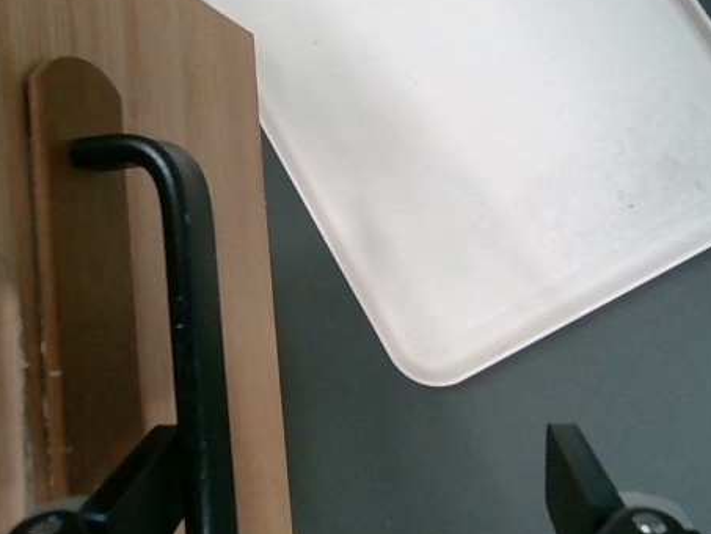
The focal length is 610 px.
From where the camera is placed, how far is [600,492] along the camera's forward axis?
10.7 cm

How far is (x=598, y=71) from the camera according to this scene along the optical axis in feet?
1.151

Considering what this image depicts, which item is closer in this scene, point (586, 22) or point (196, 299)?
point (196, 299)

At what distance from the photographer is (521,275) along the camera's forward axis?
377mm

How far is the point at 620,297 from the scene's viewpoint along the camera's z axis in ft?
1.179

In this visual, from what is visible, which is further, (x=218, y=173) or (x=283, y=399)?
(x=283, y=399)

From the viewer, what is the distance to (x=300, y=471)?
0.445 meters

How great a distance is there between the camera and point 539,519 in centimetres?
38.9

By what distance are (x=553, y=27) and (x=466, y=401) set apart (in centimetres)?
24.4

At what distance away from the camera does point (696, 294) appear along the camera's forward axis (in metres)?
0.345

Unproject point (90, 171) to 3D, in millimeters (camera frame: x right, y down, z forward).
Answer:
(-68, -25, 159)

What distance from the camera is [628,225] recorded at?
353mm

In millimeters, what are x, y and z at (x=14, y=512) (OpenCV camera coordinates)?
(-73, 53, 139)

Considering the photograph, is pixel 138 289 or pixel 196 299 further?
pixel 138 289

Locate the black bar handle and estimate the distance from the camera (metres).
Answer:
(189,322), 0.140 metres

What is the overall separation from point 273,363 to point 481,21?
0.260 metres

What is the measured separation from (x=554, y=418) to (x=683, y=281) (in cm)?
11.6

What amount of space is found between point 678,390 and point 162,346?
1.012 ft
